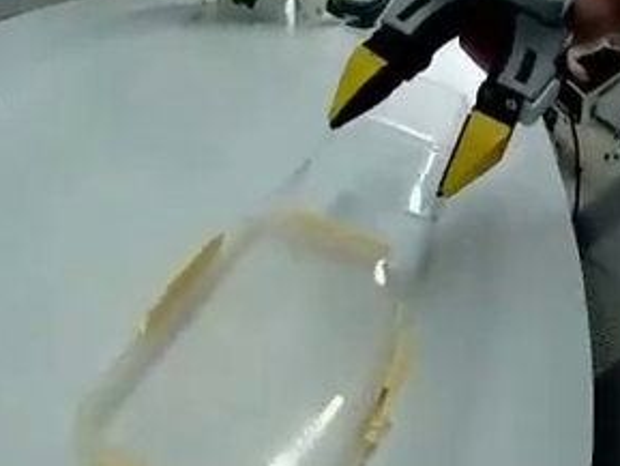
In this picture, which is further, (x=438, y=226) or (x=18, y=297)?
(x=438, y=226)

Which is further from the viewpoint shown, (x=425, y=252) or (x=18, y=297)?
(x=425, y=252)

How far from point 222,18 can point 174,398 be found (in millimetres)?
808

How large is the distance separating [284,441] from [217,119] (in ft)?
1.009

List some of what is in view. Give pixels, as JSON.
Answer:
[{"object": "clear plastic container", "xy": [247, 376]}]

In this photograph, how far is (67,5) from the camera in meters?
0.978

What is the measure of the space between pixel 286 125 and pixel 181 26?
455 millimetres

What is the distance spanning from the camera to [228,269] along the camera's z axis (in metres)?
0.243

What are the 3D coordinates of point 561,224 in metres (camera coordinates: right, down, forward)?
(0.238, -0.023, 0.387)

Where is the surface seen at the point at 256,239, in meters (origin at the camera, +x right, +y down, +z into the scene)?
(-0.031, 0.004, 0.267)

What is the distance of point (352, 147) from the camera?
0.397 meters

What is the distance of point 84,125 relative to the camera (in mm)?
368

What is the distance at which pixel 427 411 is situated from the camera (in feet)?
0.637

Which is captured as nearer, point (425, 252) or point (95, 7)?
point (425, 252)

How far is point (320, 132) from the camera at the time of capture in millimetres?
412

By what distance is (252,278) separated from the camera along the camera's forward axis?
0.791 feet

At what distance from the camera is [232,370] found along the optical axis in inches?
7.54

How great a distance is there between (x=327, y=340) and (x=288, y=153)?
18.9 centimetres
